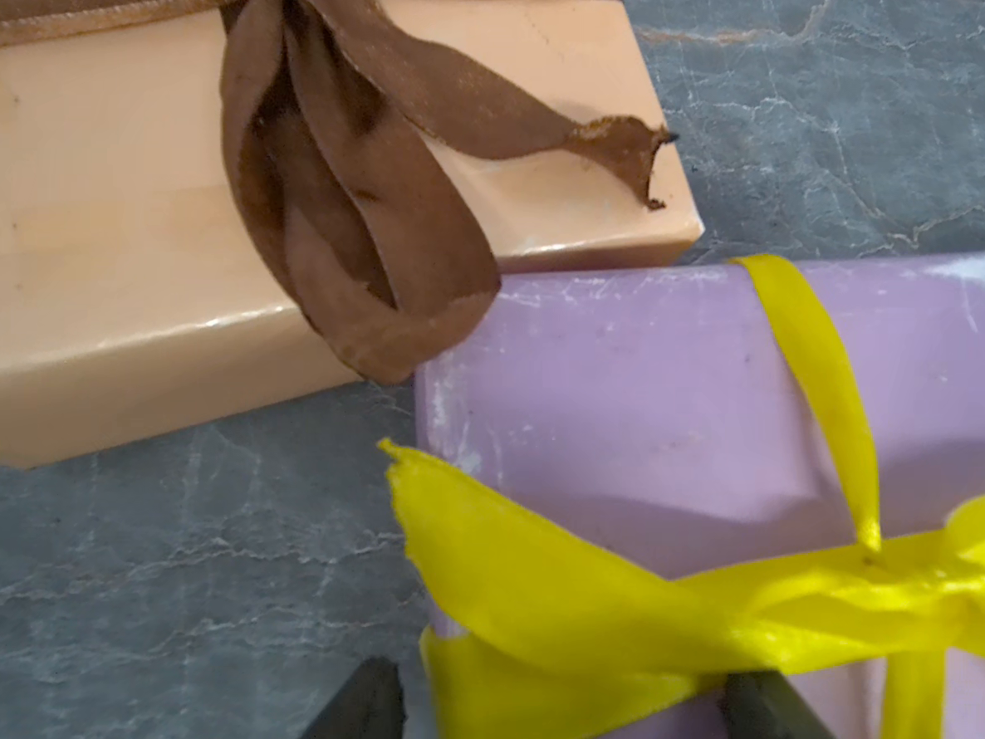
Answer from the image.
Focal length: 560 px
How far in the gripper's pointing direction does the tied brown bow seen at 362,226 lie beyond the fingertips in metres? 0.043
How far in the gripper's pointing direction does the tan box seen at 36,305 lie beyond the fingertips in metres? 0.032
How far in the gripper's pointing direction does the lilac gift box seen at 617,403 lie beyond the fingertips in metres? 0.027
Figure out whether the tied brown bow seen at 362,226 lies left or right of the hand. left
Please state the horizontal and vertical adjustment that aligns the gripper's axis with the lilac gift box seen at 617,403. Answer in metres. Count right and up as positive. (0.012, 0.037)
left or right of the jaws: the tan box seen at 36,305 left
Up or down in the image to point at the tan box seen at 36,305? up
